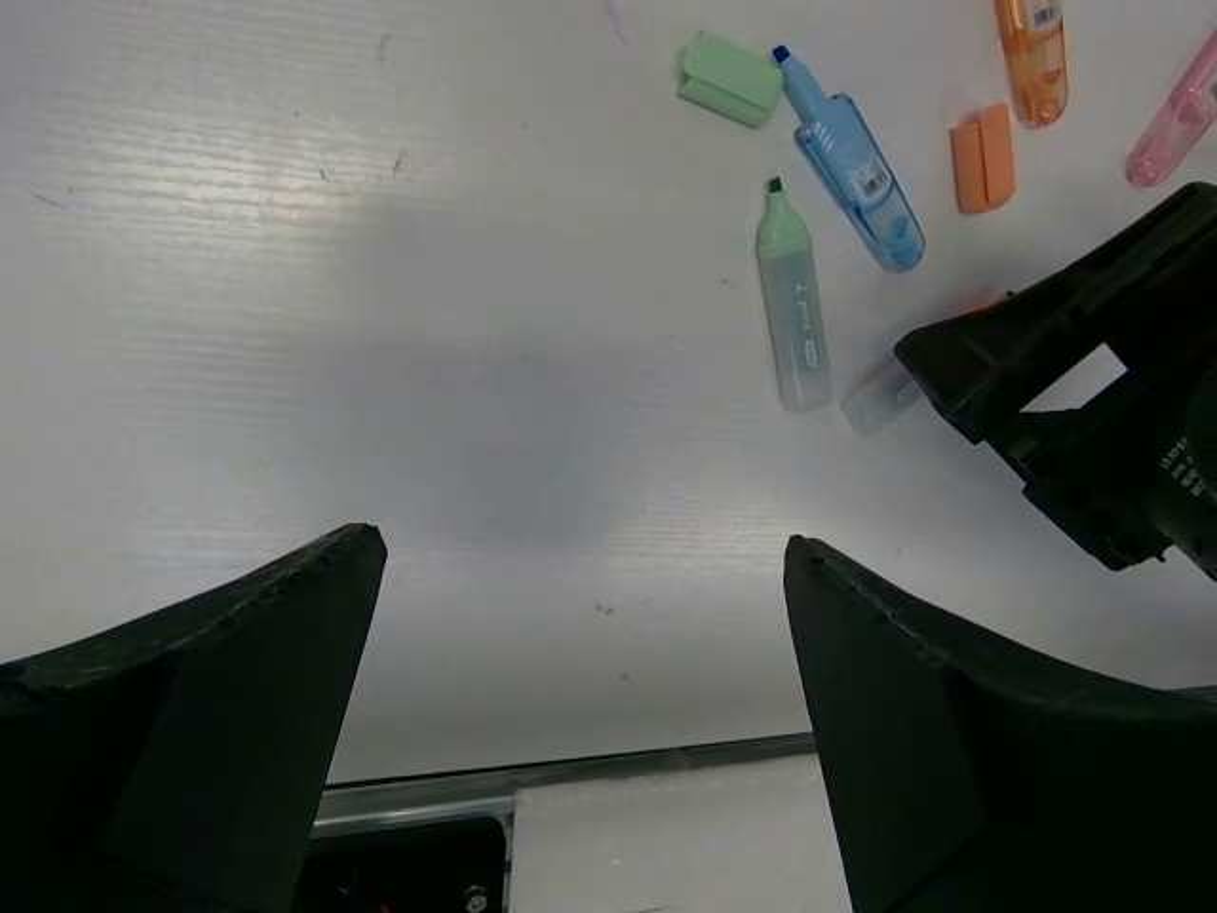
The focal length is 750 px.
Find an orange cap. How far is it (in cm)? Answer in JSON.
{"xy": [982, 143], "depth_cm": 32.9}
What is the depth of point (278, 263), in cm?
27.4
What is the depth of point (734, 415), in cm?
34.7
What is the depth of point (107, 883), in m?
0.07
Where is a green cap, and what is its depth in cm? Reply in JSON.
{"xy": [729, 80], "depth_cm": 28.8}
